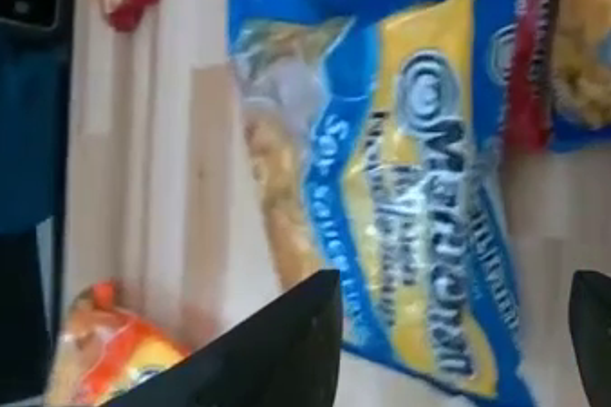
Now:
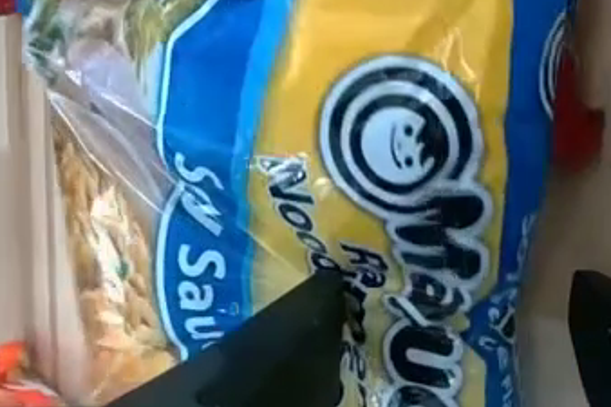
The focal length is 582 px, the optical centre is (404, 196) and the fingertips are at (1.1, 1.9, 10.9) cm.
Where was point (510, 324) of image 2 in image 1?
[489, 213]
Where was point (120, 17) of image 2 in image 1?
[297, 44]
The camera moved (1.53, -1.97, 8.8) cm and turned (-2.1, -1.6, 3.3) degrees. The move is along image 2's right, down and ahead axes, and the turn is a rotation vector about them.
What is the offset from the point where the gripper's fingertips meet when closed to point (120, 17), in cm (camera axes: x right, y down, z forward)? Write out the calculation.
Same point in image 1: (297, 44)
Lens distortion: small
Corrected for the turn = (297, 44) rotated by (2.1, 1.6, -3.3) degrees = (304, 28)
Disparity in x = 304 - 120 = 184 px
Pixels from centre = 304 - 404 = -100 px
Depth = (focal length * move right - pixels from centre * move ahead) / disparity = (582 * 1.53 - (-100) * 8.8) / 184 = (890.46 - (-880)) / 184 = 1770.46 / 184 = 9.6 cm
Right of the camera = (x - centre x) * depth / focal length = (120 - 404) * 9.6 / 582 = -4.7 cm
Down from the camera = (y - centre y) * depth / focal length = (17 - 196) * 9.6 / 582 = -3.0 cm
From the fingertips = (right, down, depth) - fingertips = (-4.7, -3.0, 9.6) - (1.1, 1.9, 10.9) = (-5.8, -4.9, -1.3) cm
Is that point where the fingertips would close? no
